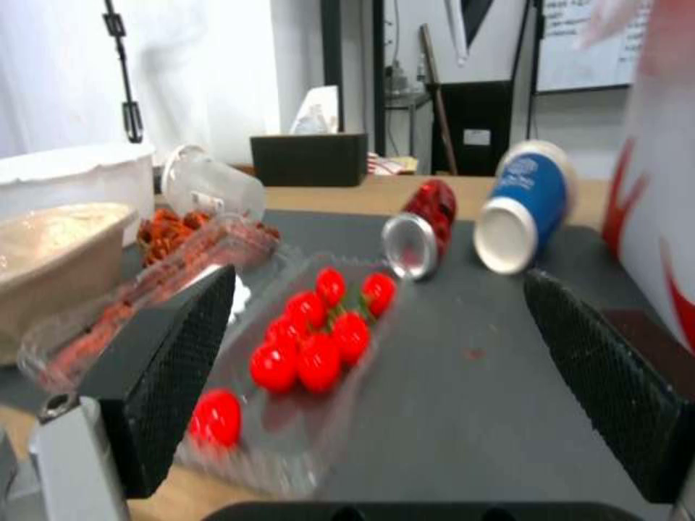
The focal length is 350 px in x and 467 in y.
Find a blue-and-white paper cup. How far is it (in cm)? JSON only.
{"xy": [529, 203], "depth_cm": 34.9}
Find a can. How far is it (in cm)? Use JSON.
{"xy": [416, 236], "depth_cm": 34.7}
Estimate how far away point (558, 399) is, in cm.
22.4
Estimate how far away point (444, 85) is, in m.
2.461
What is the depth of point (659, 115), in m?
0.268
